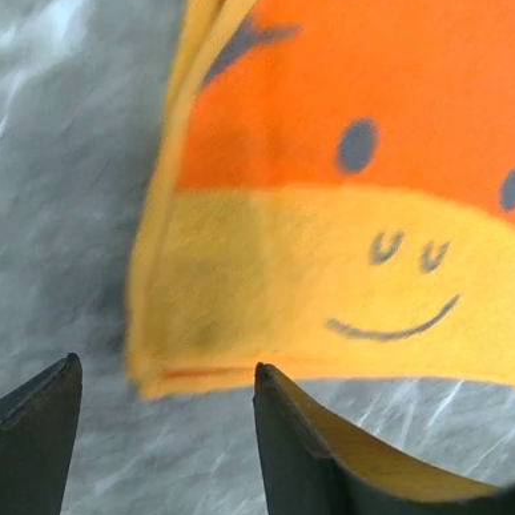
TCP lateral offset to the towel at pixel (379, 193) (mm; positive means right): 82
end effector to the towel at pixel (379, 193) axial (mm): 89
